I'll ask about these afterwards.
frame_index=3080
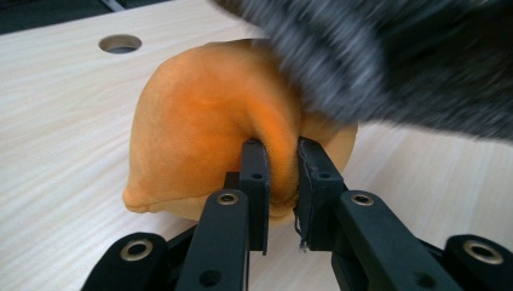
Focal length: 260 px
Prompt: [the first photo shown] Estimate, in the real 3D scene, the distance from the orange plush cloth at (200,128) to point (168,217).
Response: 10.9 centimeters

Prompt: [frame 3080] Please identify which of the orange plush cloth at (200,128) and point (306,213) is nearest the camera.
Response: point (306,213)

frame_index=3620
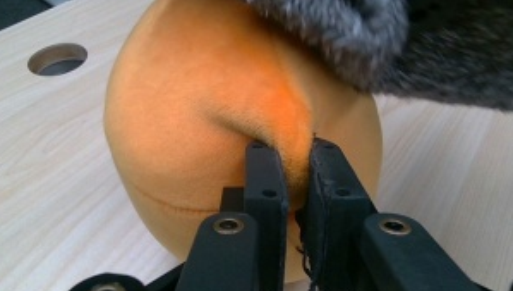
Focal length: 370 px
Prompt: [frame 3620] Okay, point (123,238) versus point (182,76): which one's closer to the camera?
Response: point (182,76)

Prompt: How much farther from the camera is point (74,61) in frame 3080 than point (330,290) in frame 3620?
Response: 21.6 centimeters

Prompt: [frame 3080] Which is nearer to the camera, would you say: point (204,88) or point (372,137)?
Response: point (204,88)

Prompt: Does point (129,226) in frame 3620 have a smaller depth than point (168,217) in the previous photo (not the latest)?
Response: nope

